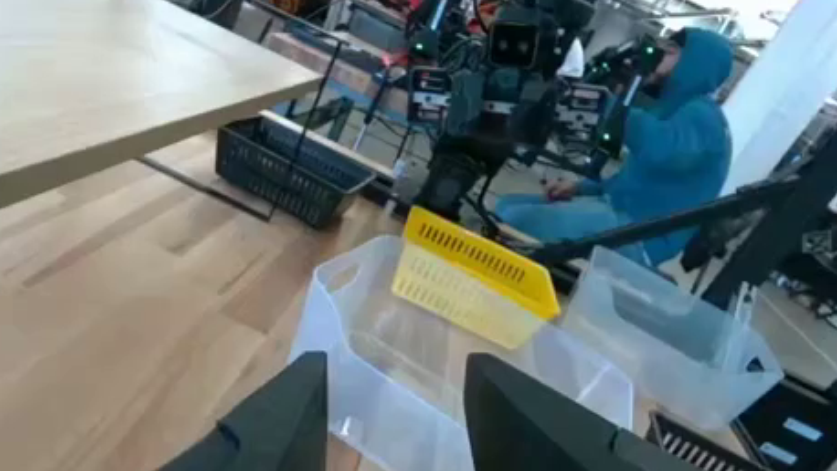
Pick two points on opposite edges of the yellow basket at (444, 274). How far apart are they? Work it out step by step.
Actual size ≈ 14.2 cm
Edge pixels: (405, 250), (550, 319)
Size in pixels = √((550 - 405)² + (319 - 250)²) = 161 px
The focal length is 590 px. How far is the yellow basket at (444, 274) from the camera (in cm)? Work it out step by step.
Distance = focal length · actual size / size in pixels = 590 · 14.2 / 161 = 52.0 cm
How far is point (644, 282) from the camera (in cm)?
68.9
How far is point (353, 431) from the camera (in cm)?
35.4
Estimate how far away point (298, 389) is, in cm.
8.7
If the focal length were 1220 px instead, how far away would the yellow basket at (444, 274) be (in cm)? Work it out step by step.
Distance = focal length · actual size / size in pixels = 1220 · 14.2 / 161 = 107.6 cm
